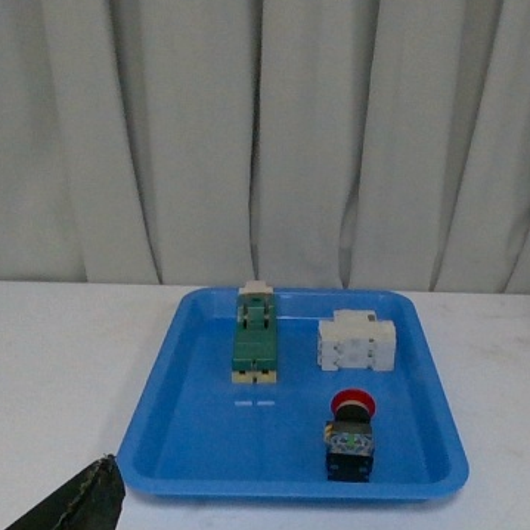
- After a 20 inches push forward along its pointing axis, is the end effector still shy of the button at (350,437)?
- no
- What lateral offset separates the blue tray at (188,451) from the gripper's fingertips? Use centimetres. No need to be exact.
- left by 10 centimetres
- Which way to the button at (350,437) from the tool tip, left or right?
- right
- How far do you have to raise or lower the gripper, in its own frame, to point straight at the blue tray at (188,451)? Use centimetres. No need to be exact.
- down by 26 centimetres
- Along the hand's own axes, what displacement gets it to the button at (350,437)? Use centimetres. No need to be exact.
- right by 3 centimetres, down by 23 centimetres, forward by 28 centimetres
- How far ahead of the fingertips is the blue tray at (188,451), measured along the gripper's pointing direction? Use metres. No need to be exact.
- 0.30 metres
